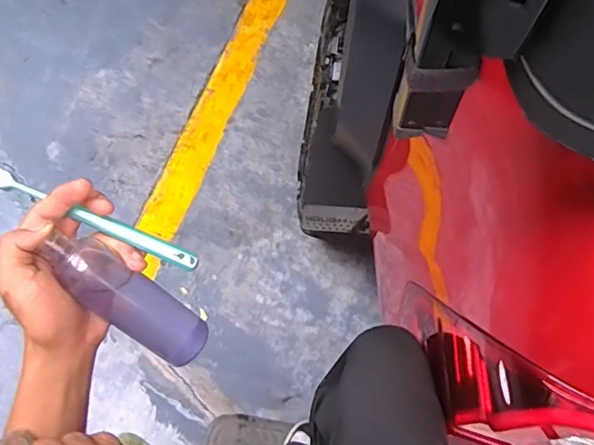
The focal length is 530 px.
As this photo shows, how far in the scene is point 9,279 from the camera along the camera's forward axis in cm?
35.0

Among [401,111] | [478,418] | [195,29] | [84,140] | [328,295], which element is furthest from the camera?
[195,29]

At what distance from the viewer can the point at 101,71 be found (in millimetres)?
2351

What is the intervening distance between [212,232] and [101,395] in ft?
2.265

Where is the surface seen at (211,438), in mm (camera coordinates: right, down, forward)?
(-178, 451, 1077)

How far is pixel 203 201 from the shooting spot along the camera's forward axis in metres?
2.053

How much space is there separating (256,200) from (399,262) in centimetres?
104.2

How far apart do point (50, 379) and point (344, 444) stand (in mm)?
402

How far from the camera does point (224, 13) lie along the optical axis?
250.8cm

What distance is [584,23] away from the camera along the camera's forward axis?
1.224 ft

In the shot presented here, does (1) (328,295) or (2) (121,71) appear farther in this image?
(2) (121,71)

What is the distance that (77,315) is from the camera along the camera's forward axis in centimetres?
37.3

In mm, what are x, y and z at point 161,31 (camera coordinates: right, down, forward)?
(-609, -856, 2379)

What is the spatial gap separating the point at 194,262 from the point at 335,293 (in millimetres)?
1536

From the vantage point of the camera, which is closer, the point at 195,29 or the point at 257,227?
the point at 257,227

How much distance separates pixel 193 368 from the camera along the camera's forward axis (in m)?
1.757

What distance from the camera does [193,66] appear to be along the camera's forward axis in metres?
2.386

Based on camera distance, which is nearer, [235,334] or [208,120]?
[235,334]

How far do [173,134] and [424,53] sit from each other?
6.166 feet

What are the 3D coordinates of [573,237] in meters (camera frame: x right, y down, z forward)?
(0.434, 0.024, 0.861)

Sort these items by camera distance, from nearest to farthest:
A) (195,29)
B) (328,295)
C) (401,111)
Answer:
(401,111)
(328,295)
(195,29)

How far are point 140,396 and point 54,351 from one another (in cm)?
148.2

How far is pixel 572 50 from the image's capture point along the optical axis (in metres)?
0.389
